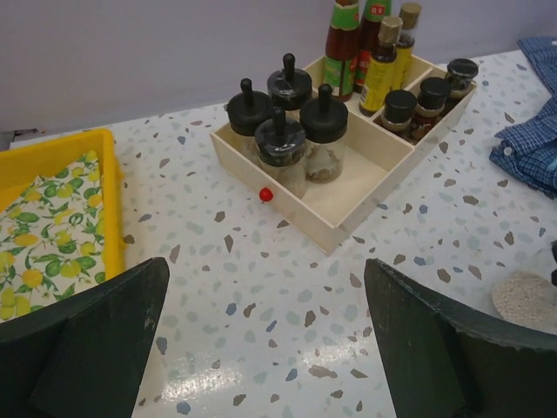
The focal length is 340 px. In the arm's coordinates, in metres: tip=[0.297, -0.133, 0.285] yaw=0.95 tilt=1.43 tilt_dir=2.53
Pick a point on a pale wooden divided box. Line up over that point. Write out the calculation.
Pale wooden divided box: at (379, 158)
Spot straight below the gripper: (289, 370)
Offset right in the picture ≈ 0.138 m
Offset up in the picture ≈ 0.281 m
Picture right, in the arm's axes = (cos(yaw), sin(yaw)) = (cos(0.95), sin(0.95)) = (0.582, 0.813)
Picture up, in the arm's axes = (-sin(yaw), cos(yaw)) = (-0.813, 0.582)
Move = offset right × picture right + offset up × picture up = 0.138 × (0.582, 0.813) + 0.281 × (-0.813, 0.582) = (-0.148, 0.276) m
Goal = tip + move = (0.297, -0.133) + (-0.148, 0.276) = (0.149, 0.143) m
Length of the move = √((-0.148)² + 0.276²) = 0.313 m
Lined up already (within 0.02 m)? 0.313 ≥ 0.02, so no
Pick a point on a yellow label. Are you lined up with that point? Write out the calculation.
Yellow label: at (379, 71)
Spot straight below the gripper: (289, 370)
Offset right in the picture ≈ 0.142 m
Offset up in the picture ≈ 0.386 m
Picture right, in the arm's axes = (cos(yaw), sin(yaw)) = (cos(0.95), sin(0.95)) = (0.582, 0.813)
Picture up, in the arm's axes = (-sin(yaw), cos(yaw)) = (-0.813, 0.582)
Move = offset right × picture right + offset up × picture up = 0.142 × (0.582, 0.813) + 0.386 × (-0.813, 0.582) = (-0.231, 0.340) m
Goal = tip + move = (0.297, -0.133) + (-0.231, 0.340) = (0.066, 0.207) m
Length of the move = √((-0.231)² + 0.340²) = 0.411 m
Lined up (within 0.02 m)? 0.411 ≥ 0.02, so no
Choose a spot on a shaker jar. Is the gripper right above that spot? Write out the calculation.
Shaker jar: at (324, 117)
Spot straight below the gripper: (289, 370)
Offset right in the picture ≈ 0.051 m
Offset up in the picture ≈ 0.270 m
Picture right, in the arm's axes = (cos(yaw), sin(yaw)) = (cos(0.95), sin(0.95)) = (0.582, 0.813)
Picture up, in the arm's axes = (-sin(yaw), cos(yaw)) = (-0.813, 0.582)
Move = offset right × picture right + offset up × picture up = 0.051 × (0.582, 0.813) + 0.270 × (-0.813, 0.582) = (-0.190, 0.199) m
Goal = tip + move = (0.297, -0.133) + (-0.190, 0.199) = (0.107, 0.066) m
Length of the move = √((-0.190)² + 0.199²) = 0.275 m
Lined up (within 0.02 m)? 0.275 ≥ 0.02, so no
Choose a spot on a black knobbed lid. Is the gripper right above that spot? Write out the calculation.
Black knobbed lid: at (248, 109)
Spot straight below the gripper: (289, 370)
Offset right in the picture ≈ -0.045 m
Offset up in the picture ≈ 0.289 m
Picture right, in the arm's axes = (cos(yaw), sin(yaw)) = (cos(0.95), sin(0.95)) = (0.582, 0.813)
Picture up, in the arm's axes = (-sin(yaw), cos(yaw)) = (-0.813, 0.582)
Move = offset right × picture right + offset up × picture up = -0.045 × (0.582, 0.813) + 0.289 × (-0.813, 0.582) = (-0.261, 0.132) m
Goal = tip + move = (0.297, -0.133) + (-0.261, 0.132) = (0.036, -0.001) m
Length of the move = √((-0.261)² + 0.132²) = 0.292 m
Lined up (within 0.02 m)? 0.292 ≥ 0.02, so no
